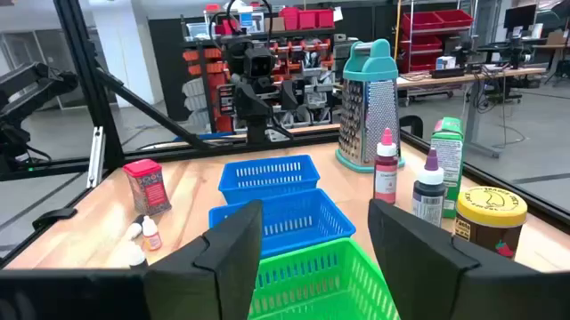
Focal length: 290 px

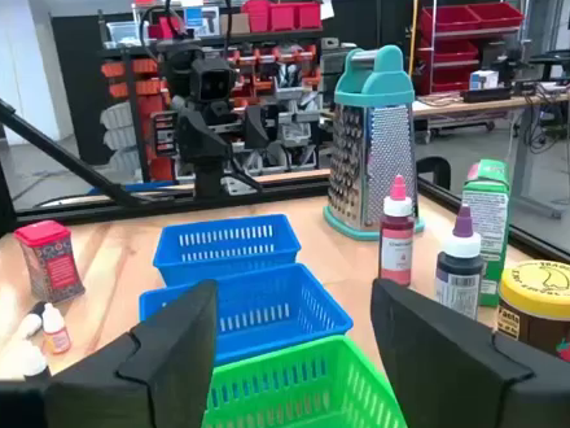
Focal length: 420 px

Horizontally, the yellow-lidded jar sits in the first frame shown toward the right.
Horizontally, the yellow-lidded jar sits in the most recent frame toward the right.
